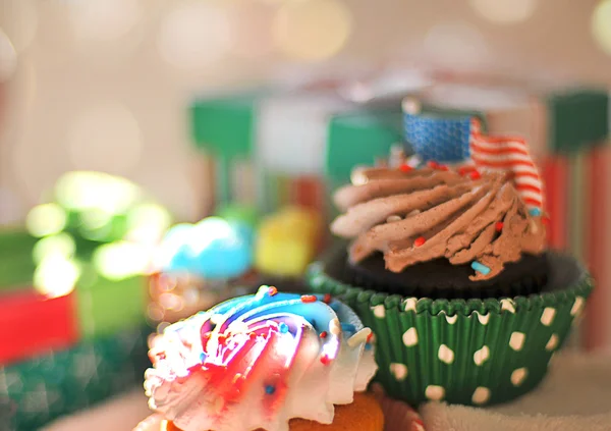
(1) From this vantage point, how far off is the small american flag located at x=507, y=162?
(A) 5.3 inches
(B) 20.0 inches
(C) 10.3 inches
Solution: (C)
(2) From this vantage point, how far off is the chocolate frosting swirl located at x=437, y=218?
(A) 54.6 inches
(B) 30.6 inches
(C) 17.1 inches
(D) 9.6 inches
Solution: (D)
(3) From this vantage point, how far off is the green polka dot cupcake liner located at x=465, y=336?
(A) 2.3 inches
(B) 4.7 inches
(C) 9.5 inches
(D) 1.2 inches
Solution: (C)
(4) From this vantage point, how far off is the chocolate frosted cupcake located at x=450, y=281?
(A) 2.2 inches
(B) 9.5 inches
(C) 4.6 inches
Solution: (B)
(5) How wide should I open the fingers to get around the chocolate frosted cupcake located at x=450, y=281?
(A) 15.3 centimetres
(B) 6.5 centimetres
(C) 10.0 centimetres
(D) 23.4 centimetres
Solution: (B)
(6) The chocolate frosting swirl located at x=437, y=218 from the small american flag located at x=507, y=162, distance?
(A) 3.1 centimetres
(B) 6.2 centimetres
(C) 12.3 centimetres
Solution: (A)
